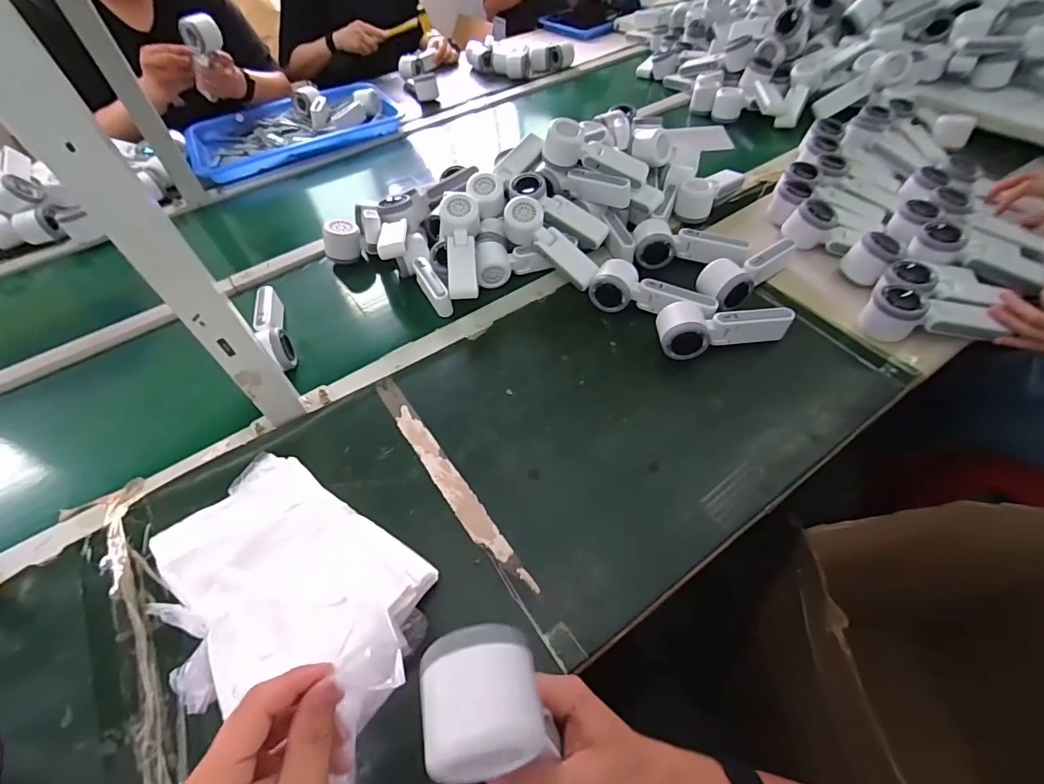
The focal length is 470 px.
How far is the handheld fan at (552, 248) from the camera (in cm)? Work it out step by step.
Edge pixels: (504, 208), (597, 272)
Actual span ~ 16.7 cm
Span in pixels = sqrt((597 - 504)**2 + (272 - 208)**2) = 113 px
Depth = focal length * actual span / span in pixels = 470 * 16.7 / 113 = 69.5 cm
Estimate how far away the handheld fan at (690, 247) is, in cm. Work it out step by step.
Edge pixels: (634, 252), (748, 243)
Actual span ~ 17.1 cm
Span in pixels = sqrt((748 - 634)**2 + (252 - 243)**2) = 114 px
Depth = focal length * actual span / span in pixels = 470 * 17.1 / 114 = 70.5 cm
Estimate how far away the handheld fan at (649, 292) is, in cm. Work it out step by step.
Edge pixels: (597, 270), (708, 317)
Actual span ~ 16.5 cm
Span in pixels = sqrt((708 - 597)**2 + (317 - 270)**2) = 121 px
Depth = focal length * actual span / span in pixels = 470 * 16.5 / 121 = 64.1 cm
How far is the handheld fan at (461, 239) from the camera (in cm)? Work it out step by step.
Edge pixels: (458, 191), (463, 299)
Actual span ~ 15.8 cm
Span in pixels = sqrt((463 - 458)**2 + (299 - 191)**2) = 108 px
Depth = focal length * actual span / span in pixels = 470 * 15.8 / 108 = 68.8 cm
